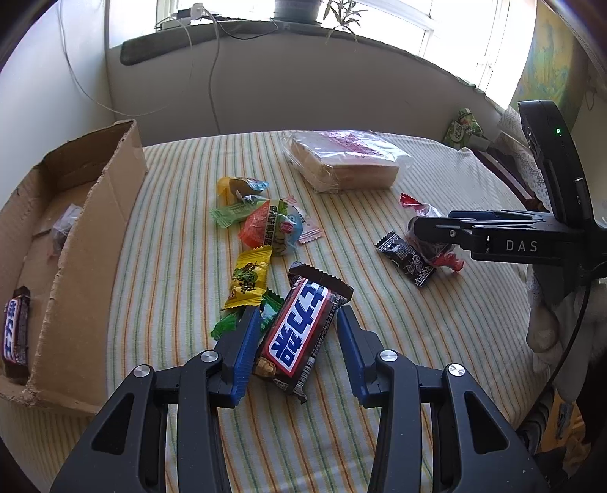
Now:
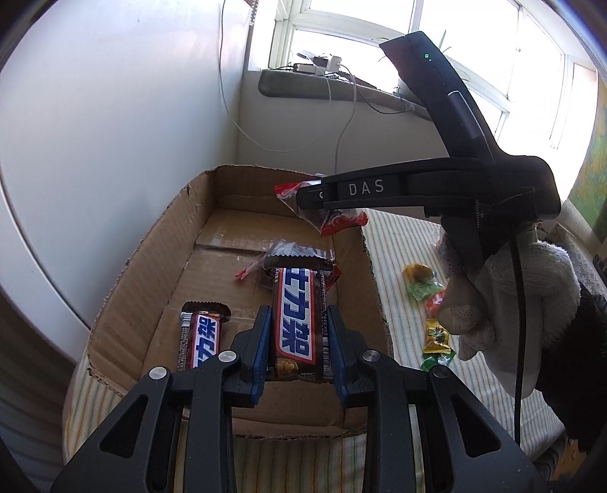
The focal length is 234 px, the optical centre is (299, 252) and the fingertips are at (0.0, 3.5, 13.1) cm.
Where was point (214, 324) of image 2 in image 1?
[15, 305]
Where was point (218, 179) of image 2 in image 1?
[48, 168]
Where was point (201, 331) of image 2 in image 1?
[9, 313]
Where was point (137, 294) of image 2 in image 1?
out of view
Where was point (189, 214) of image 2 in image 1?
[22, 211]
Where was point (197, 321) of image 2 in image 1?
[9, 305]
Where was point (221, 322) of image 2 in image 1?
[22, 301]
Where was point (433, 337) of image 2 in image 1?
[236, 281]
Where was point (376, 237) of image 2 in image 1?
[196, 164]
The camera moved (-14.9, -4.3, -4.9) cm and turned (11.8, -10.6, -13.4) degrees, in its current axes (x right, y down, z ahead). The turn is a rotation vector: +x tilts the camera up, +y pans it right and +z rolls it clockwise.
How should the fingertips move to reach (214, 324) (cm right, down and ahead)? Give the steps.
In image 1: (15, 305)
Lens distortion: too large to triangulate
Depth ≈ 15.1 cm
Right of the camera ≈ -5.9 cm
Down from the camera ≈ 5.1 cm
From the fingertips = (right, down, depth) - fingertips = (-5.9, 5.1, 15.1) - (0.0, 3.5, 13.1) = (-5.9, 1.6, 2.0) cm
If I closed now, would that point be between the fingertips? no
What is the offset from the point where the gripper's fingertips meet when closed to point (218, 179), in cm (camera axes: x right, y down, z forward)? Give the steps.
In image 1: (48, 168)
Lens distortion: too large to triangulate
Depth ≈ 26.9 cm
Right of the camera ≈ -10.1 cm
Down from the camera ≈ -9.0 cm
From the fingertips = (right, down, depth) - fingertips = (-10.1, -9.0, 26.9) - (0.0, 3.5, 13.1) = (-10.1, -12.5, 13.8) cm
If I closed now, would that point be between the fingertips? no
